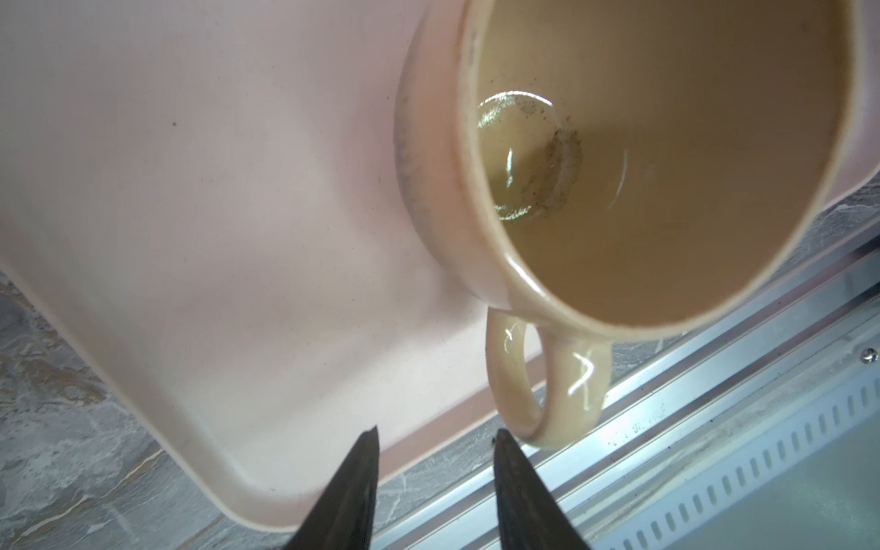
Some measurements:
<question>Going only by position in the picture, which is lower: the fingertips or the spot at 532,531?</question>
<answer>The spot at 532,531.</answer>
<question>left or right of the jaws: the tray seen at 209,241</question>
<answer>Left.</answer>
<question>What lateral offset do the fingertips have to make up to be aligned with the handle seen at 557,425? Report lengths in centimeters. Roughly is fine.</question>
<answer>3 centimeters right.</answer>
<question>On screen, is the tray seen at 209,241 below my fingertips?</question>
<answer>No.</answer>
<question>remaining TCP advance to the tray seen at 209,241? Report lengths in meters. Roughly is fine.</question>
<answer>0.06 meters.</answer>
